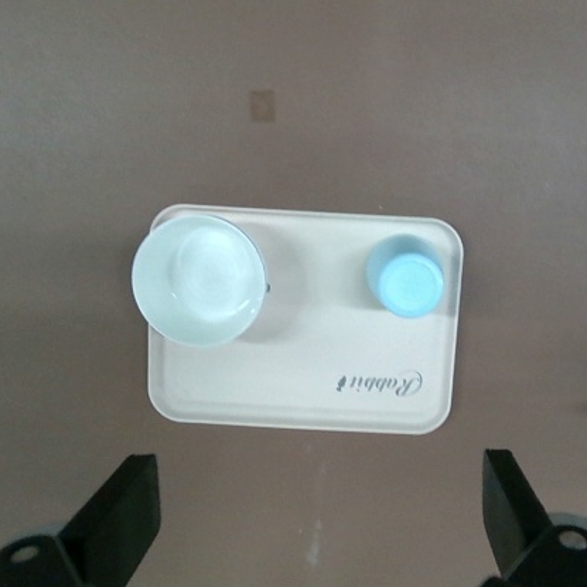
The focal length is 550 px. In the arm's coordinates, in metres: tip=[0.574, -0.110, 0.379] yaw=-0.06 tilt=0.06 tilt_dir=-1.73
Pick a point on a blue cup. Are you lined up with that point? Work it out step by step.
Blue cup: pixel (405, 280)
Spot straight below the gripper: (350, 260)
Gap right in the image ≈ 0.047 m
Gap up in the image ≈ -0.004 m
Image right, in the arm's axes = (cos(yaw), sin(yaw)) = (cos(-0.06), sin(-0.06)) = (0.998, -0.060)
Image up, in the arm's axes = (-sin(yaw), cos(yaw)) = (0.060, 0.998)
Move = gap right * image right + gap up * image up = 0.047 * (0.998, -0.060) + (-0.004) * (0.060, 0.998) = (0.047, -0.007) m
Target = tip + move = (0.574, -0.110) + (0.047, -0.007) = (0.621, -0.117) m
Length of the move = sqrt(0.047^2 + (-0.007)^2) = 0.048 m
Lined up (within 0.02 m)? 0.048 >= 0.02, so no
